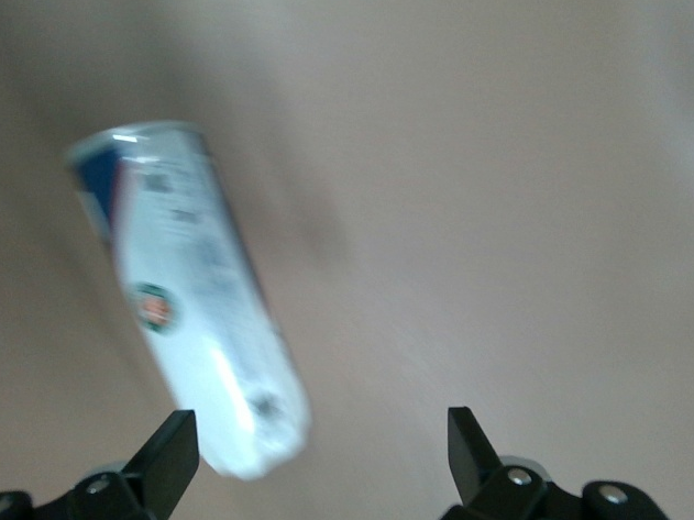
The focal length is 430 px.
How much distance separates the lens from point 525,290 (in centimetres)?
32.1

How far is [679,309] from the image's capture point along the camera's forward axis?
0.333 metres

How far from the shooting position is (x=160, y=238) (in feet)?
0.761

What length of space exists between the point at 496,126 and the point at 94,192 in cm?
26.3

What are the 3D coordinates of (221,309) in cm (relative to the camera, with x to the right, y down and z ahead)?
(-7.2, 2.9, 24.6)

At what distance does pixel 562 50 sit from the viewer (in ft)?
0.977

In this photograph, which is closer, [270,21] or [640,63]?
[270,21]

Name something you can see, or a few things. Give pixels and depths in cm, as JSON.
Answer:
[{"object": "can", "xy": [189, 297], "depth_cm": 23.9}]

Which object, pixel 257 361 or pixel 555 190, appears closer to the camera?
pixel 257 361

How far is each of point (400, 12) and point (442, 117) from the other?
0.244ft

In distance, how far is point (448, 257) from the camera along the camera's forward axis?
313 mm

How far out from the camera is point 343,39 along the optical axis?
283mm

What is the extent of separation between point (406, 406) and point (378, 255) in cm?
11.9

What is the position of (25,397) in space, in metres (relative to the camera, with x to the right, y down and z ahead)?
(-0.229, 0.098, 0.304)

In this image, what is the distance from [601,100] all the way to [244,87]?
0.254 m

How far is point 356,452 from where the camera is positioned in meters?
0.329

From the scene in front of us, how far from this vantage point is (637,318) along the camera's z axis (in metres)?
0.331

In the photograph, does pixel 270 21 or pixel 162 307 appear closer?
pixel 162 307
